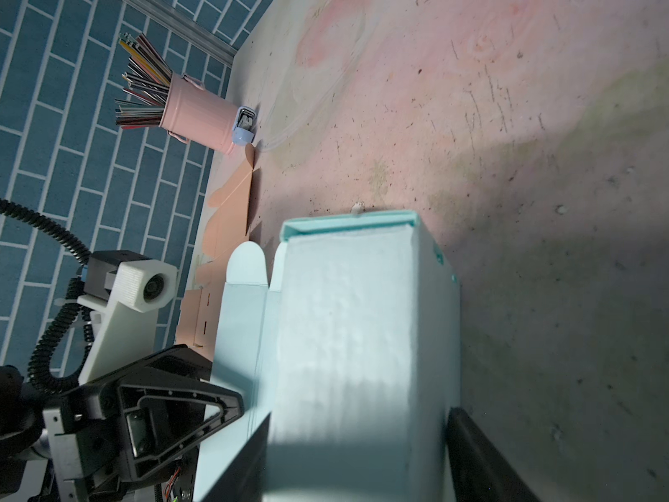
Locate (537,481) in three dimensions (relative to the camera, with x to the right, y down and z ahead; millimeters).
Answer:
(84, 89, 106)

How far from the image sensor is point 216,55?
76.3 centimetres

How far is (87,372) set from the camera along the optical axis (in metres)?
0.205

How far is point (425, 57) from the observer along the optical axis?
208mm

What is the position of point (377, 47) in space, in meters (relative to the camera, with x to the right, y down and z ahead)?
(0.040, -0.171, 0.259)

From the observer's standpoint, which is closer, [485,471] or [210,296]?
[485,471]

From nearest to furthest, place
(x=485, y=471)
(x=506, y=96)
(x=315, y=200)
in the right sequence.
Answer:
(x=485, y=471) → (x=506, y=96) → (x=315, y=200)

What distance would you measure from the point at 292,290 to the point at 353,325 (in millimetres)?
20

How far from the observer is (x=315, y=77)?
0.351 meters

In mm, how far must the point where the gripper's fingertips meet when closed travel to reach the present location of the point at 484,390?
76

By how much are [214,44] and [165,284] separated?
29.10 inches

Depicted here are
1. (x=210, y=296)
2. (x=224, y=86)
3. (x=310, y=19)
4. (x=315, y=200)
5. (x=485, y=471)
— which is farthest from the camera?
(x=224, y=86)

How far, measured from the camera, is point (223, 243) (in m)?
0.507

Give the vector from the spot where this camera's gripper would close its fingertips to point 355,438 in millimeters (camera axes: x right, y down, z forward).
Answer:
(-4, -15, -30)

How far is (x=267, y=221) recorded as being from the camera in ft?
1.241

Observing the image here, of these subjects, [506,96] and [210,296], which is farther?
[210,296]

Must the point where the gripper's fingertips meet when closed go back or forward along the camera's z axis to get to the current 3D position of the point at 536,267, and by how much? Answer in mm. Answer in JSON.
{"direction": "forward", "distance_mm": 30}

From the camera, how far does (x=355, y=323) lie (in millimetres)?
69

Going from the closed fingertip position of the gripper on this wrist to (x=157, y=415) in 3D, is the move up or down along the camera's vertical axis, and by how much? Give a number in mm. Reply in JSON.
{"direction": "down", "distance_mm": 53}

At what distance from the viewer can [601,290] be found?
0.102 metres

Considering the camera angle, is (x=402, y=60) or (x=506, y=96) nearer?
(x=506, y=96)

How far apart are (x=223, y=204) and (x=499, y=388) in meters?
0.535

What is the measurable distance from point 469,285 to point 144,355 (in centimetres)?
24.8

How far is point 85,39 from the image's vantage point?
64.0 cm

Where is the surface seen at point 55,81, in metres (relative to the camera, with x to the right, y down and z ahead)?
(-0.529, -0.302, 0.616)

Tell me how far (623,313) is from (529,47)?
0.135m

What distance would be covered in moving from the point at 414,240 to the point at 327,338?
0.032 metres
